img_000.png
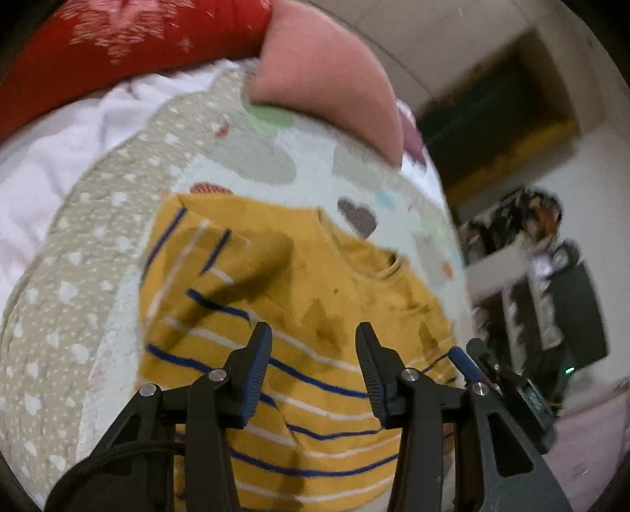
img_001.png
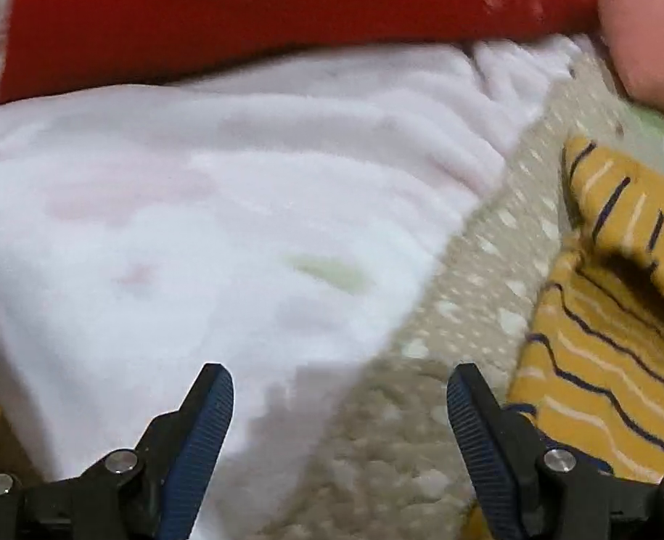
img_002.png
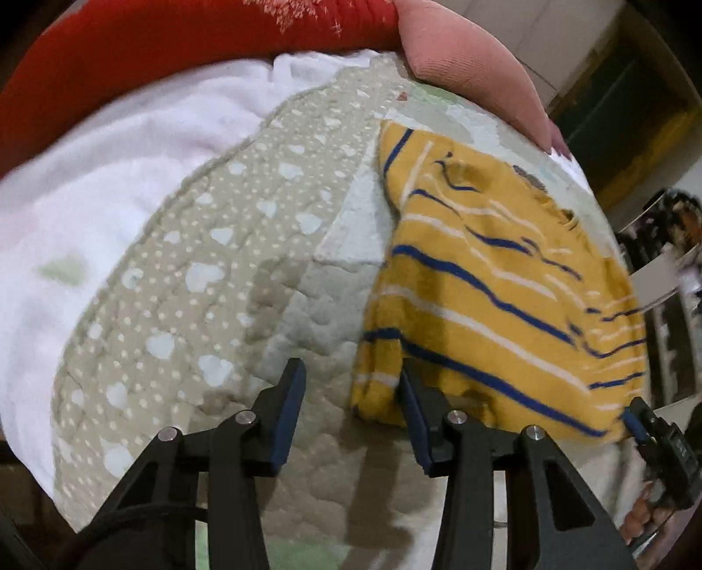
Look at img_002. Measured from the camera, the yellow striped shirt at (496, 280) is 4.9 inches away.
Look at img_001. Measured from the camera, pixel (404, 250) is 9.4 inches away.
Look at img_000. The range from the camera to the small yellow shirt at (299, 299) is 8.6 inches.
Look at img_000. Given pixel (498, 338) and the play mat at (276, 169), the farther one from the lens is pixel (498, 338).
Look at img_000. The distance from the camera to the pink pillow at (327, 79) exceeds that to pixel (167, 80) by 3.6 inches.
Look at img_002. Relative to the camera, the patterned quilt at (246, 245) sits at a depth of 5.2 inches.
